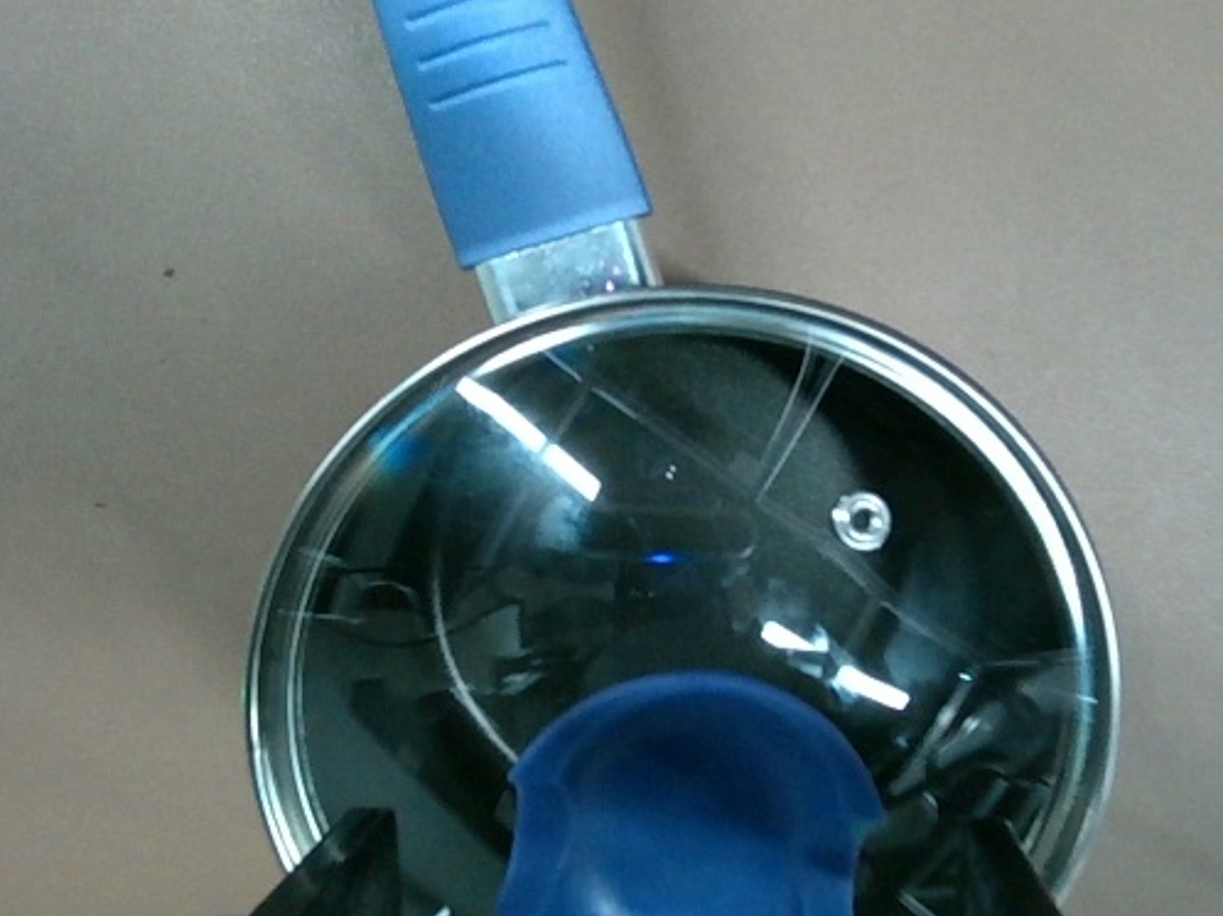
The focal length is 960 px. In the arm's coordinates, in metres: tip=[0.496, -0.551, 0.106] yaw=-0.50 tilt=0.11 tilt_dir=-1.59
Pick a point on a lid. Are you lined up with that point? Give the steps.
Lid: at (652, 482)
Going straight down, the gripper lands at: (679, 871)
Offset right in the picture ≈ -0.004 m
Offset up in the picture ≈ 0.063 m
Picture right, in the arm's axes = (cos(yaw), sin(yaw)) = (cos(-0.50), sin(-0.50)) = (0.878, -0.479)
Picture up, in the arm's axes = (-sin(yaw), cos(yaw)) = (0.479, 0.878)
Move = offset right · picture right + offset up · picture up = -0.004 · (0.878, -0.479) + 0.063 · (0.479, 0.878) = (0.027, 0.057) m
Target = tip + move = (0.496, -0.551) + (0.027, 0.057) = (0.523, -0.494) m
Distance to move = √(0.027² + 0.057²) = 0.063 m
Lined up (within 0.02 m)? 0.063 ≥ 0.02, so no
